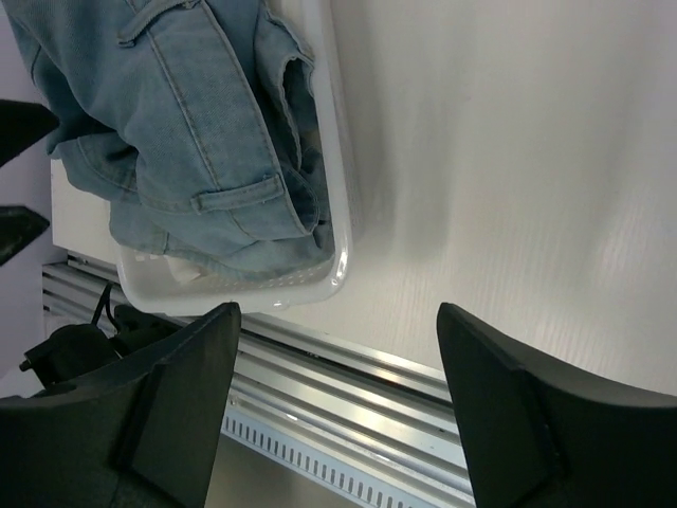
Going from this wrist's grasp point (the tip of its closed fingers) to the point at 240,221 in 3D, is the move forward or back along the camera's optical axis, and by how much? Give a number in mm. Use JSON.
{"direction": "forward", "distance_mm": 125}

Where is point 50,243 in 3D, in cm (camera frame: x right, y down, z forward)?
(-49.3, -2.5, 69.1)

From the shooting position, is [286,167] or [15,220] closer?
[15,220]

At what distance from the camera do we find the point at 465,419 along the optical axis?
0.118 m

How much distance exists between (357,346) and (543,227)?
0.202 meters

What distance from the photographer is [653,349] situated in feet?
0.962

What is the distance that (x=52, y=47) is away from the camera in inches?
10.61

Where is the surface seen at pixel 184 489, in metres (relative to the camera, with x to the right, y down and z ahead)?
(-0.038, 0.055, 0.097)

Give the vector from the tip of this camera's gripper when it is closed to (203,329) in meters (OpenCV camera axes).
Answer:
(-0.037, 0.000, -0.035)

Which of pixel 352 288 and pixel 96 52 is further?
pixel 352 288

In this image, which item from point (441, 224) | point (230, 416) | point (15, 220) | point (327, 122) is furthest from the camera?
point (230, 416)

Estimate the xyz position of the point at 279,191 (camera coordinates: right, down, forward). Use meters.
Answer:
(-0.040, -0.043, 0.262)

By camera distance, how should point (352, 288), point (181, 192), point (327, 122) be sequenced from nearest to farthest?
point (181, 192), point (327, 122), point (352, 288)

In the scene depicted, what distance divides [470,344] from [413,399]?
0.304 meters

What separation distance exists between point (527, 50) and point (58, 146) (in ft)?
1.193

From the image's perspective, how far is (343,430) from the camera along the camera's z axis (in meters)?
0.431

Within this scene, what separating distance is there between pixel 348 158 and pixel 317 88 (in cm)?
8.0

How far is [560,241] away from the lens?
0.314 meters

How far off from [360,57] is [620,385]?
0.361 meters

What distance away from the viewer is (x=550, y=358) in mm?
94

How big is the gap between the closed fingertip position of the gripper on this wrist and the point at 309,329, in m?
0.295

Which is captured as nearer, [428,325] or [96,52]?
[96,52]

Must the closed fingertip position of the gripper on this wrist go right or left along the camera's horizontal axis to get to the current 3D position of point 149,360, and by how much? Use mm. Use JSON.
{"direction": "left", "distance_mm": 42}

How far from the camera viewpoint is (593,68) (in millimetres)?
290

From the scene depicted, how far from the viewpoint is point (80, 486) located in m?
0.063

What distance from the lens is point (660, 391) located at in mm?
294

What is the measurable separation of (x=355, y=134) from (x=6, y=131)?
0.257m
